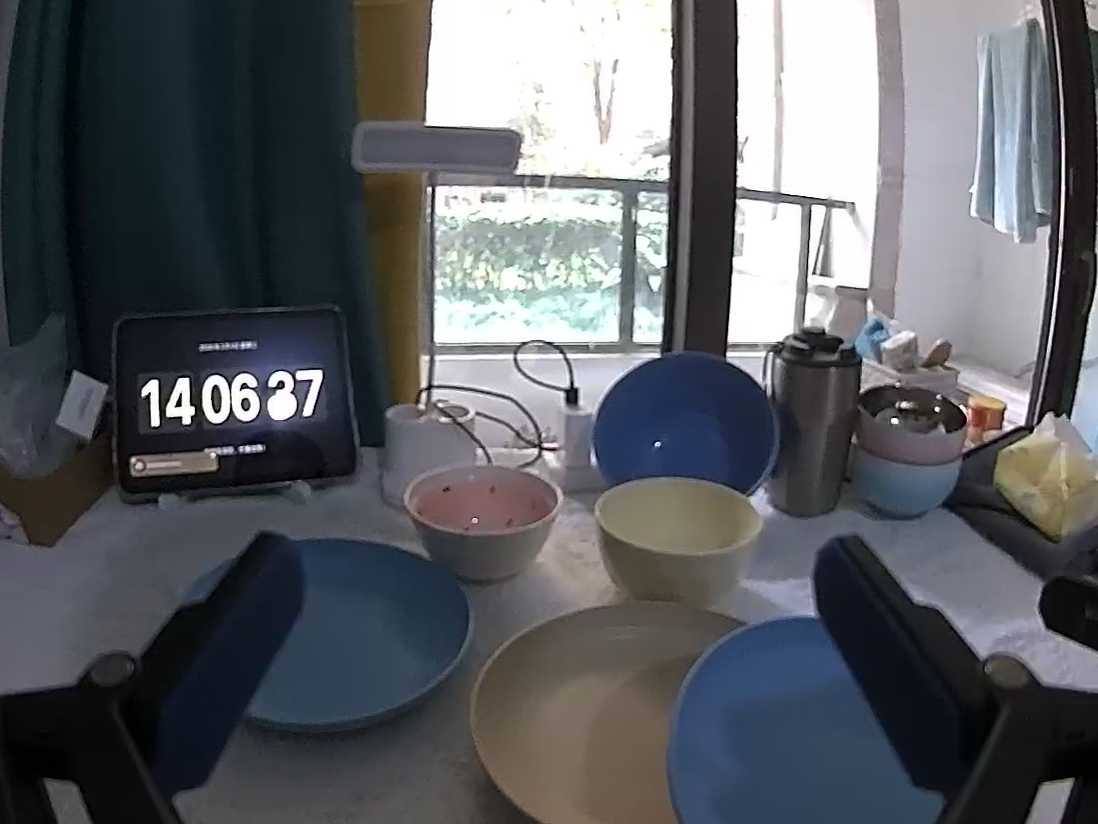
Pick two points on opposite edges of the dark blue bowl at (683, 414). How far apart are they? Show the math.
Real size ≈ 16.4 cm
Edges: (596, 414), (778, 426)
Size in the image = sqrt((778 - 596)^2 + (426 - 414)^2) = 182 px
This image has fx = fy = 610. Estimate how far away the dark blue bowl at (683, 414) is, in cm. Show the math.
Depth = focal length * real size / size in the image = 610 * 16.4 / 182 = 55.0 cm
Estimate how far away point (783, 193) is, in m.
2.17
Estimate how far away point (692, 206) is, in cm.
71.7
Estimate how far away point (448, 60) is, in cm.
152.9
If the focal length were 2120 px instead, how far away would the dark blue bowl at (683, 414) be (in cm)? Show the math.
Depth = focal length * real size / size in the image = 2120 * 16.4 / 182 = 191.0 cm
